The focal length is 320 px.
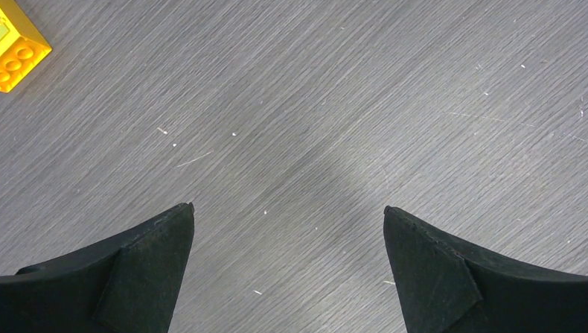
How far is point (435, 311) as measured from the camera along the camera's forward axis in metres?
0.095

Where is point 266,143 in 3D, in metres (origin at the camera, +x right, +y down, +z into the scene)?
(-0.024, -0.020, 0.277)

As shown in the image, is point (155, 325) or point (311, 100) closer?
point (155, 325)

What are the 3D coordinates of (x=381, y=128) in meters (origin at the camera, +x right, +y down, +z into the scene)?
(0.072, -0.031, 0.265)

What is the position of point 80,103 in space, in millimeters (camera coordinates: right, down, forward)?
(-201, -59, 301)

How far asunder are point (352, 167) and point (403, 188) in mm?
45

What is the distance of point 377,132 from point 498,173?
100 millimetres

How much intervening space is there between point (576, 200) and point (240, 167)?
0.267 m

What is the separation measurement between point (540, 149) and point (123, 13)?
377 millimetres

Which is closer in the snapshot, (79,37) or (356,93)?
(356,93)

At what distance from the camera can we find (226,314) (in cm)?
27.7

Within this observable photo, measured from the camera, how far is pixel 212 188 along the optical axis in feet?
0.925

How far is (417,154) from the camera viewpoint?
26.1 cm

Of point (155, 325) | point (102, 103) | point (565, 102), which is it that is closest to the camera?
point (155, 325)

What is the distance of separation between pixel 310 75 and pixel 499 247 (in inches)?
8.09

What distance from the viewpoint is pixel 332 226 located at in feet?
0.879

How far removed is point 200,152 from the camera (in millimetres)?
284

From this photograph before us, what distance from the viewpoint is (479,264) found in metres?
0.079

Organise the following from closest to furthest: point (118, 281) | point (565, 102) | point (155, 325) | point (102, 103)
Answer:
1. point (118, 281)
2. point (155, 325)
3. point (565, 102)
4. point (102, 103)

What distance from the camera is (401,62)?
26.5 centimetres

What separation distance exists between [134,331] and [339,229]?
19.4 centimetres

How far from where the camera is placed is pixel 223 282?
27.9 cm

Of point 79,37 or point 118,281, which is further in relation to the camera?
point 79,37
